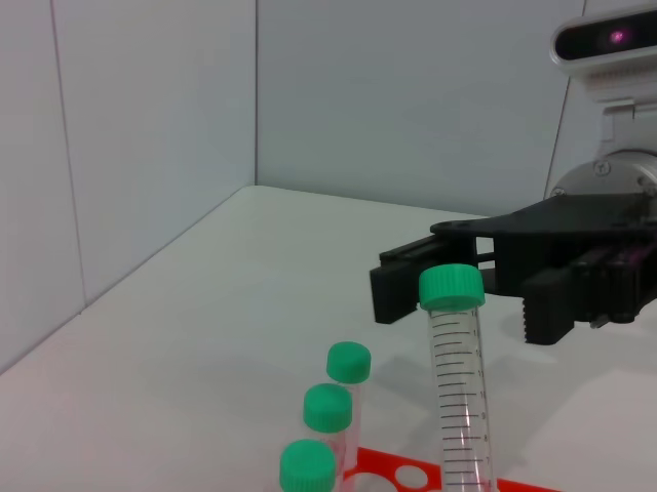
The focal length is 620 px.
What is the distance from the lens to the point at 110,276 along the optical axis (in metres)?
0.56

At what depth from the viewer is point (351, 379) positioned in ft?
0.96

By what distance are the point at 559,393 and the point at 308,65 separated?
19.38 inches

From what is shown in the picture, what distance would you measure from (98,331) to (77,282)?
0.149 ft

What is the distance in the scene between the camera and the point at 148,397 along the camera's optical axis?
0.44 meters

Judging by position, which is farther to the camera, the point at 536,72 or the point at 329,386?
the point at 536,72

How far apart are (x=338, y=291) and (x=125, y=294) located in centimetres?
19.5

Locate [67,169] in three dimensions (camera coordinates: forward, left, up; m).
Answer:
(0.476, 0.192, 0.060)

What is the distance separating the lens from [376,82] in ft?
2.52

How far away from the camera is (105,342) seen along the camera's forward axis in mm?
496

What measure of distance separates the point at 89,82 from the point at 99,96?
17 mm

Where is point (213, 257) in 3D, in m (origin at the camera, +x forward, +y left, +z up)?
(0.646, 0.112, -0.010)

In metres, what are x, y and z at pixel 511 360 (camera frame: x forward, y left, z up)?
(0.510, -0.154, -0.091)

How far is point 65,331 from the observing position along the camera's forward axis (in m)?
0.51

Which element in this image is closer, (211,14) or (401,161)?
(211,14)

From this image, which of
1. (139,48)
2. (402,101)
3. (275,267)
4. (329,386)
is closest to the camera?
(329,386)

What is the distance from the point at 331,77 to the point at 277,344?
1.307 feet

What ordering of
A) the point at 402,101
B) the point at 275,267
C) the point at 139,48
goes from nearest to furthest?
the point at 139,48
the point at 275,267
the point at 402,101

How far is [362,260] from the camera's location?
2.172 feet

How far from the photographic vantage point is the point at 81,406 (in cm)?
42.8

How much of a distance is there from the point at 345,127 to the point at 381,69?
0.280ft

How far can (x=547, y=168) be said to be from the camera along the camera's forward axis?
76.5 centimetres
